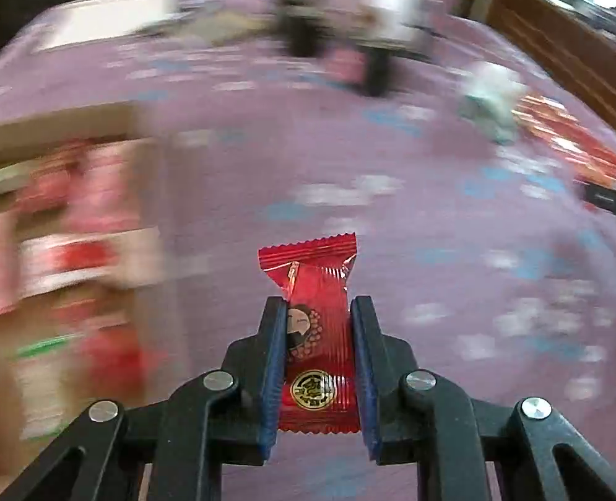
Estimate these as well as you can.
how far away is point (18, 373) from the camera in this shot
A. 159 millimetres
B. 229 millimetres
A.
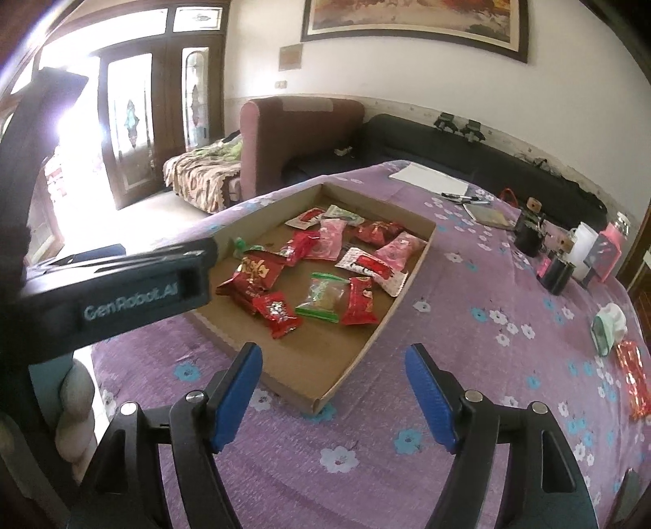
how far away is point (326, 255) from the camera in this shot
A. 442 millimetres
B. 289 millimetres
B.
